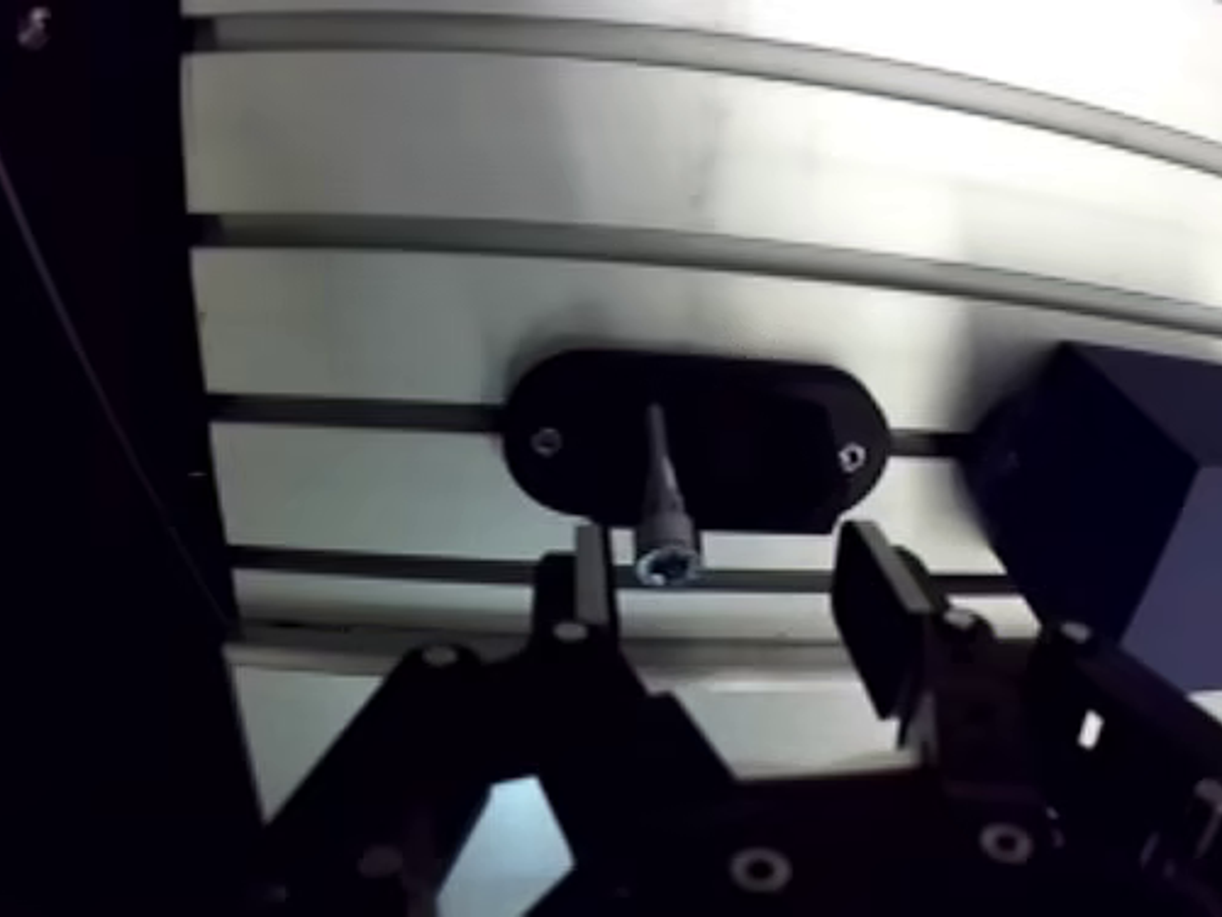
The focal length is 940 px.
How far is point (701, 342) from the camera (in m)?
0.238
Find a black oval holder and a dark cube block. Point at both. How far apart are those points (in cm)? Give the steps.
Black oval holder: pixel (754, 440), depth ≈ 23.6 cm
Dark cube block: pixel (1162, 498), depth ≈ 19.2 cm
Offset in the image plane ≈ 9.7 cm
Depth offset = 23.6 − 19.2 = 4.4 cm
Distance = √(offset in the image plane² + depth offset²) = √(9.7² + 4.4²) = 10.7 cm
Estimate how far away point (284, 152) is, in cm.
20.8
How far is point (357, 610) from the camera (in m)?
0.279
